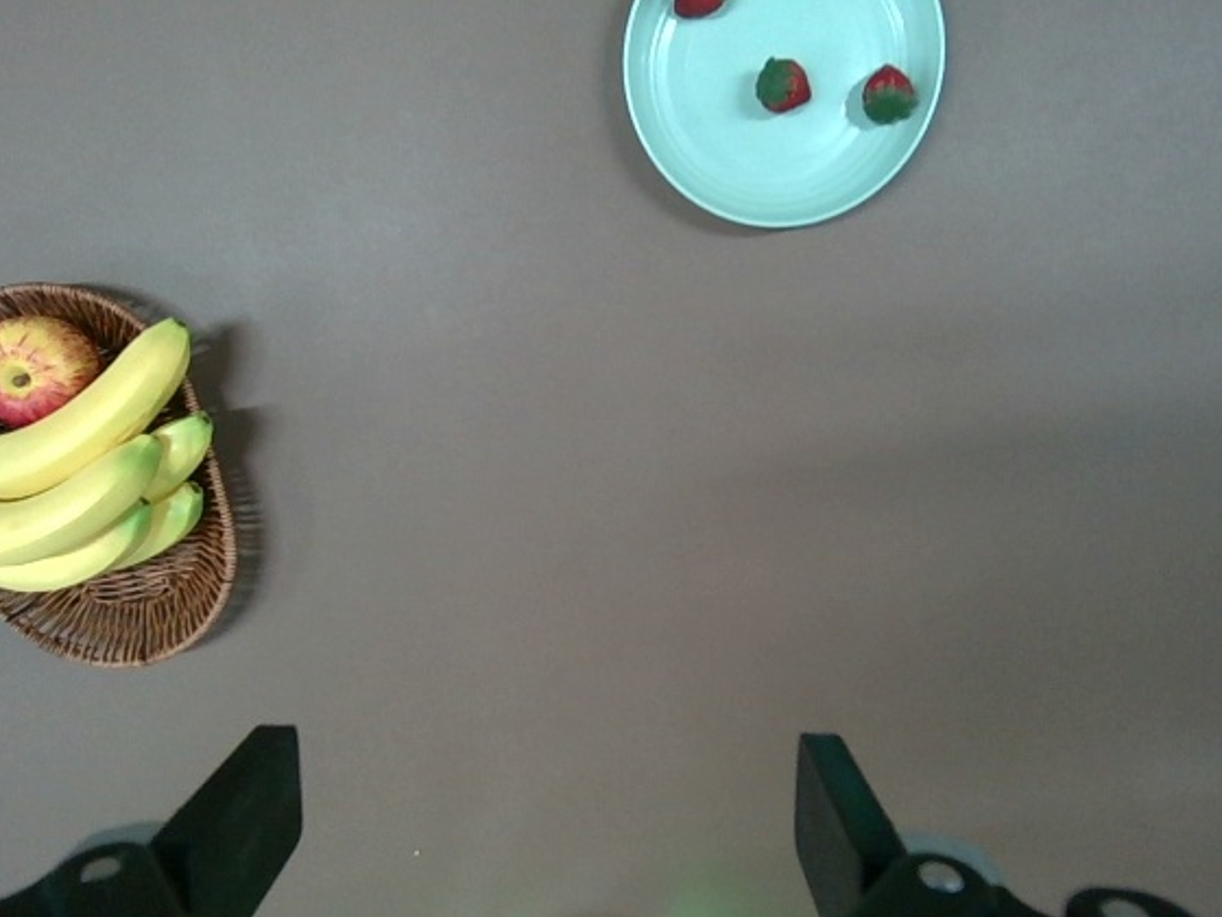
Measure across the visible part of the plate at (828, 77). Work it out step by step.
True size ≈ 19.7 cm
Opposite edges: (625, 77), (941, 77)
Size in the image = 941 - 625 = 316 px
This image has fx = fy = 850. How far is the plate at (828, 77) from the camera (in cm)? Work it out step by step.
Depth = focal length * true size / size in the image = 850 * 19.7 / 316 = 53.0 cm
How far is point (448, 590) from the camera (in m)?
0.631
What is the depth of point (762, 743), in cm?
65.3
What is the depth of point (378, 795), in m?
0.675
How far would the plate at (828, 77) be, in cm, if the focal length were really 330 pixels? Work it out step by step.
Depth = focal length * true size / size in the image = 330 * 19.7 / 316 = 20.6 cm
